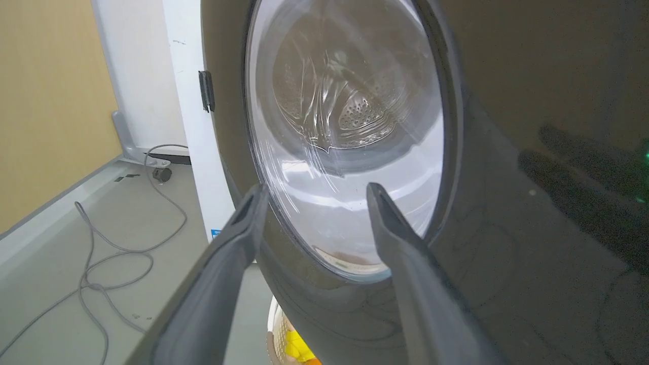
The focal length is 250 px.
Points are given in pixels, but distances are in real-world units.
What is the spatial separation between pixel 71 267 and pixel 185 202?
0.35 metres

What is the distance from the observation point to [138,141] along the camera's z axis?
3.394 feet

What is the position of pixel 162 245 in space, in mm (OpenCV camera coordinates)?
(-464, 201, 714)

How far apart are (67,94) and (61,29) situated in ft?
0.62

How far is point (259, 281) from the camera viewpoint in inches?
24.85

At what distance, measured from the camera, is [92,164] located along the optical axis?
2.791 ft

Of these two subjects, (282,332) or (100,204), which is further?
(100,204)

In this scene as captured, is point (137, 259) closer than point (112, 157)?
Yes

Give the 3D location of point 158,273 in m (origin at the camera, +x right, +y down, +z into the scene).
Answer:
(-0.425, 0.254, 0.634)

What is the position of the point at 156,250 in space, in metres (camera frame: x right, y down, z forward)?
(-0.470, 0.211, 0.697)

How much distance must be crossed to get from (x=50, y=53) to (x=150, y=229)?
0.59 m

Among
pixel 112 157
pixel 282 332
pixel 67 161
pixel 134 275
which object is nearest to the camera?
pixel 282 332

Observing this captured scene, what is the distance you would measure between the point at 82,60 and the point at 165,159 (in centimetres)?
43.0

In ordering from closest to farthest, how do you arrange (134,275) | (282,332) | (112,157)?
(282,332) → (134,275) → (112,157)

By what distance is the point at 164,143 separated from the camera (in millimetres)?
1040

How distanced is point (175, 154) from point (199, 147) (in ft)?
2.33

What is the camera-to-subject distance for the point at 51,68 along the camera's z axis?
2.204 feet

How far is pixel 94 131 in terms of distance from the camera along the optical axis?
2.762 ft

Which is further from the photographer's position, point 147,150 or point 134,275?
point 147,150

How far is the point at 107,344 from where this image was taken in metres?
0.48

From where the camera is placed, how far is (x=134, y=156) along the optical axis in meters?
0.99

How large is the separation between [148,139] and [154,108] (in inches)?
6.05

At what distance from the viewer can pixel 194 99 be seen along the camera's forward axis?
16.56 inches
